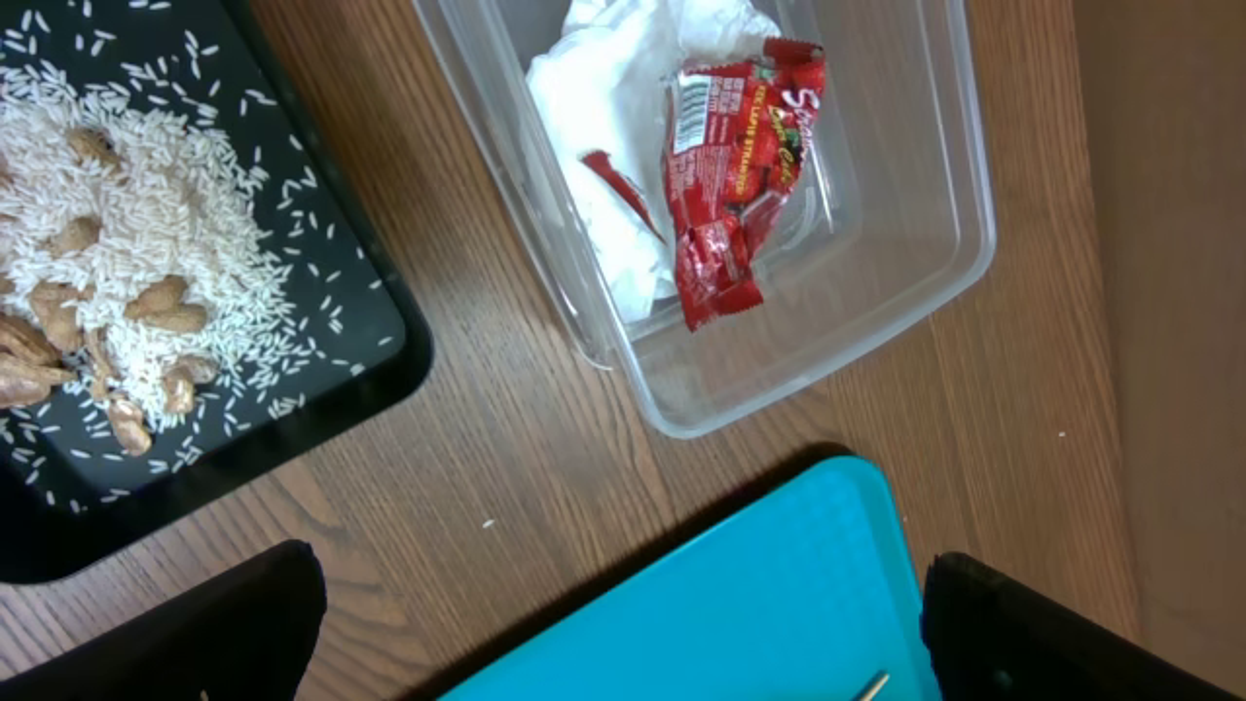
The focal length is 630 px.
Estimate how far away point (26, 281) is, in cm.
23.8
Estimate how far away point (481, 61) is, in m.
0.283
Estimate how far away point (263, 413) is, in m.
0.287
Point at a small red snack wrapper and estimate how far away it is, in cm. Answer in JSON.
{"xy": [731, 176], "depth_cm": 28.3}
